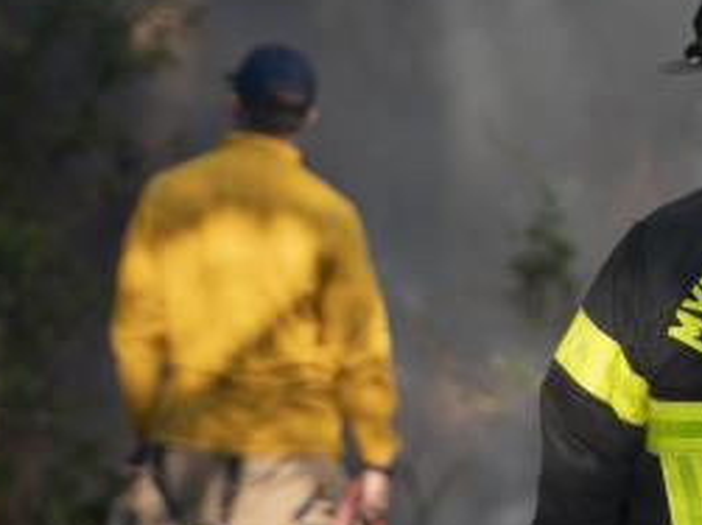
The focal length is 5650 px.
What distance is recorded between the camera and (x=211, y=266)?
550 inches

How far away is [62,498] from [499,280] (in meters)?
2.12

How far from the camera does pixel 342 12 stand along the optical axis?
19324 mm

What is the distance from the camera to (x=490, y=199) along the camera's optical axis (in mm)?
19206

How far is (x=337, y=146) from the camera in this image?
19.3m

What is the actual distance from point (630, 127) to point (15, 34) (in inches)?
97.5

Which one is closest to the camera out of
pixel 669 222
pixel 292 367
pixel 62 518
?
pixel 669 222

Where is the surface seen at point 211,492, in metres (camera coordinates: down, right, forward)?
(0.58, -0.35, 14.11)

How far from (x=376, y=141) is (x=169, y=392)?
5.19 meters

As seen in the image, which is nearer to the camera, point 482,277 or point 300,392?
point 300,392

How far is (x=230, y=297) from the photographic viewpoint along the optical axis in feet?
45.8

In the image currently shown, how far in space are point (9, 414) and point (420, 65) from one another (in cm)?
249

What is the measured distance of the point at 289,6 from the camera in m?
19.3

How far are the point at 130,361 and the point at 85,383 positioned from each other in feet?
14.7

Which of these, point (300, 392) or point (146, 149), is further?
point (146, 149)

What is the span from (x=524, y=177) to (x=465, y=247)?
31 centimetres

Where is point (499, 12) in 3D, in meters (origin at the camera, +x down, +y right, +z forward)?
(-0.86, 0.51, 19.31)

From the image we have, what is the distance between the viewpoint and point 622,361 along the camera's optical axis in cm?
724

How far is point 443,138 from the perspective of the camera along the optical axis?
1933 cm

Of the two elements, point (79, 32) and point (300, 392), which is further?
point (79, 32)

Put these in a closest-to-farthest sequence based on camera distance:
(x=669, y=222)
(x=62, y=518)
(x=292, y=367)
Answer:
(x=669, y=222)
(x=292, y=367)
(x=62, y=518)

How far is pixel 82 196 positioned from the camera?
59.5 feet

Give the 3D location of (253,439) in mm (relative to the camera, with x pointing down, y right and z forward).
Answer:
(442, -244, 14064)
